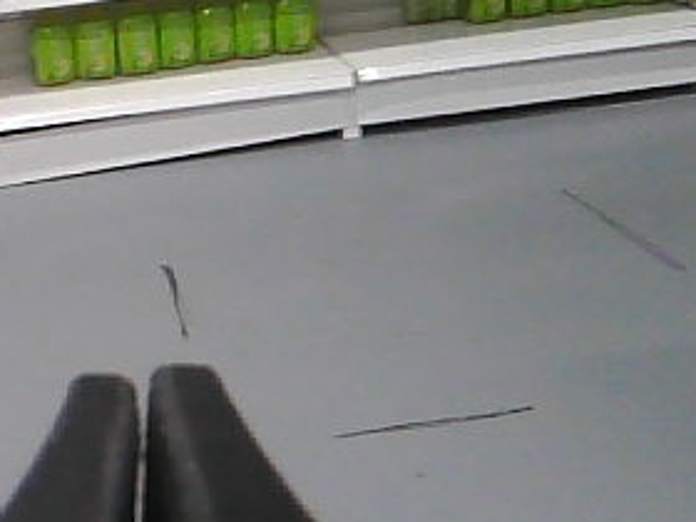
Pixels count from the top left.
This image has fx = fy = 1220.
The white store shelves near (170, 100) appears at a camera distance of 272 centimeters.
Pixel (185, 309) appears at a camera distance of 214 centimeters.
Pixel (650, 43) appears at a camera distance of 302 centimeters.
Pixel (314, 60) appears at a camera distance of 294 centimeters.
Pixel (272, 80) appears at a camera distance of 282 centimeters.
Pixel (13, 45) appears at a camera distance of 292 centimeters.
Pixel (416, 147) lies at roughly 282 centimeters from the camera.
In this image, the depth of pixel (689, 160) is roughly 272 centimeters.
